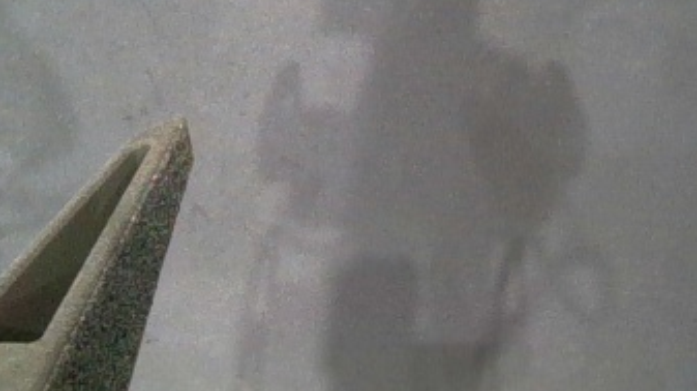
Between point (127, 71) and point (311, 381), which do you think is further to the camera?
point (311, 381)

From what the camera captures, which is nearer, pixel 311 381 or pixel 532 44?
pixel 532 44

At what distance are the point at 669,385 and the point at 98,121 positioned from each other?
276mm

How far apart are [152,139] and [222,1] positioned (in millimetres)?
152

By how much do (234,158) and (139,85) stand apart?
47 mm

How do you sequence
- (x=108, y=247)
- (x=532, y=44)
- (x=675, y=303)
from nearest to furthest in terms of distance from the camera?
(x=108, y=247)
(x=532, y=44)
(x=675, y=303)

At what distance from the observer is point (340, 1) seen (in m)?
0.256

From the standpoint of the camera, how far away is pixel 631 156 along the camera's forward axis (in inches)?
10.58

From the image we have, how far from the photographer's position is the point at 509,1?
0.827 ft

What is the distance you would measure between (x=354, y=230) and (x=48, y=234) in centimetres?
19.5

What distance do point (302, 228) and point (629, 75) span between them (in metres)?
0.147

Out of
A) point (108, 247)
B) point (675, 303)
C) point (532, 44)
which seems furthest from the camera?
point (675, 303)

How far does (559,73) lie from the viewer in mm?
260

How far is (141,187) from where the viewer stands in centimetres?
10.5

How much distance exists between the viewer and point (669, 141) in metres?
0.266

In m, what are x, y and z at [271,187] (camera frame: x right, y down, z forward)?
(-0.031, -0.004, 0.282)

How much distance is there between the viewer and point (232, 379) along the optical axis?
0.314 metres

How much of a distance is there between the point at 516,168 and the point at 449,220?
3.5cm

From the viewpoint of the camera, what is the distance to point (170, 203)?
0.119m

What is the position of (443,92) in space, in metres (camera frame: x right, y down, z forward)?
(0.038, -0.041, 0.265)

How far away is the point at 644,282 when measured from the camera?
0.287 m

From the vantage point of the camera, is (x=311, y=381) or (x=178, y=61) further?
(x=311, y=381)

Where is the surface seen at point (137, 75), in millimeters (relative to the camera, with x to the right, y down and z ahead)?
(-84, -48, 270)
